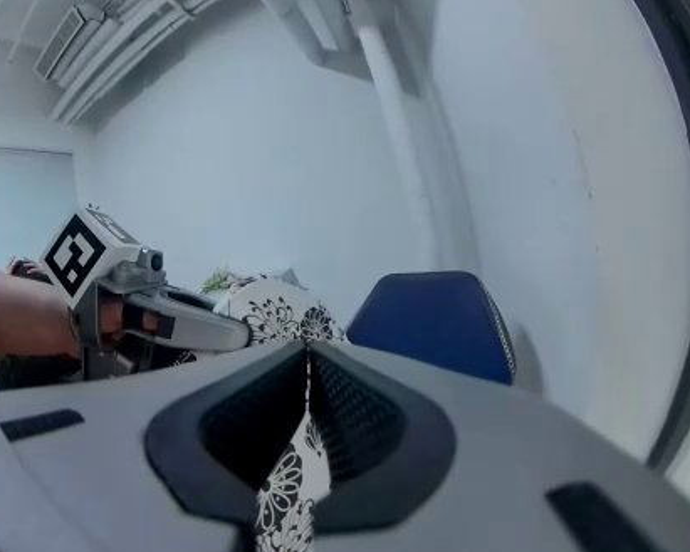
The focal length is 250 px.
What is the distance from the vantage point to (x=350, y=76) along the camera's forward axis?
1.19 metres

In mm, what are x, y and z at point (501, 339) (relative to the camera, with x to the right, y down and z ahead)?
(322, 140, 504)

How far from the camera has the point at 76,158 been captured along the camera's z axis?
5.154 feet

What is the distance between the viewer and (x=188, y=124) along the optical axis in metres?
1.46

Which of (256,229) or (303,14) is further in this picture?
(256,229)

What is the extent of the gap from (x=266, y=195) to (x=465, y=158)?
1173 millimetres

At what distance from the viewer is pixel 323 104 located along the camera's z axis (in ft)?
4.16

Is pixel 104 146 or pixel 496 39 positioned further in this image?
pixel 104 146

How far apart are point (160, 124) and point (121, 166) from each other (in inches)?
27.01

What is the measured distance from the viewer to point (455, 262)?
132.2 centimetres

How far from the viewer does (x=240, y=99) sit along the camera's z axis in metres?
1.33

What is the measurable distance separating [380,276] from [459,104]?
1.01 meters

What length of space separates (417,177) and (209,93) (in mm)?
1648

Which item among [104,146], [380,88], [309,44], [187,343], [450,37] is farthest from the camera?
[104,146]

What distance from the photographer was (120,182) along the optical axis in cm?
174.6

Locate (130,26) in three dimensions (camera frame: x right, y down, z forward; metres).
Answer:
(-1.465, -1.688, 0.819)

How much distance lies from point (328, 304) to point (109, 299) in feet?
4.91

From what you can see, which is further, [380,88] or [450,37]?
[380,88]

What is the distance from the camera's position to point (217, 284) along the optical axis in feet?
4.77

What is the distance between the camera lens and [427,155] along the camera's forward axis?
1.20 m

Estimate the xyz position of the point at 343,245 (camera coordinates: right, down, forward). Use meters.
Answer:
(-0.008, -0.178, 1.511)

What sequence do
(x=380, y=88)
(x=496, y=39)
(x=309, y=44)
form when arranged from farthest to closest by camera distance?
(x=309, y=44) → (x=380, y=88) → (x=496, y=39)

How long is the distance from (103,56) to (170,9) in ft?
2.40
